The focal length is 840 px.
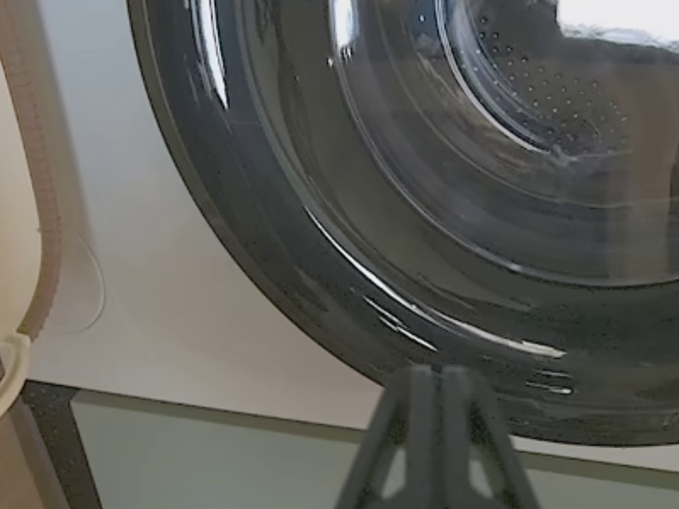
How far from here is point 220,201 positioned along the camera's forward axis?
48.5cm

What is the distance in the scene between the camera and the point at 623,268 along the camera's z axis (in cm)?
47.0

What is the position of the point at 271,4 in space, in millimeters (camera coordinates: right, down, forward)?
(-34, -130, 447)

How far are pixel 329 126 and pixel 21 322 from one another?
218 mm

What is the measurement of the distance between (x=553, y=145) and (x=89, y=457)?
0.461 meters

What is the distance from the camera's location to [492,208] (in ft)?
1.617

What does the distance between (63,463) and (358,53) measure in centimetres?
45.2

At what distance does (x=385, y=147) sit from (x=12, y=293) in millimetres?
240

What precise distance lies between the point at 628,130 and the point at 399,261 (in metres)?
0.149

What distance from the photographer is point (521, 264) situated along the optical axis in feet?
1.619

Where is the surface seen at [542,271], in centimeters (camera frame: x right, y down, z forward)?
(12.1, 1.0, 49.3)

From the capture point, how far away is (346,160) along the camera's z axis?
474 millimetres

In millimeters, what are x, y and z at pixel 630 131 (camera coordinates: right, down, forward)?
(162, -68, 455)

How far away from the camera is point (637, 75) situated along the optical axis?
1.457 feet

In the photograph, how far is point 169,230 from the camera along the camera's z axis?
22.19 inches

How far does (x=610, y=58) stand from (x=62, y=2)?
312 millimetres

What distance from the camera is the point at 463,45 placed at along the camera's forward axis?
46.5cm

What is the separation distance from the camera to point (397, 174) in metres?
0.495
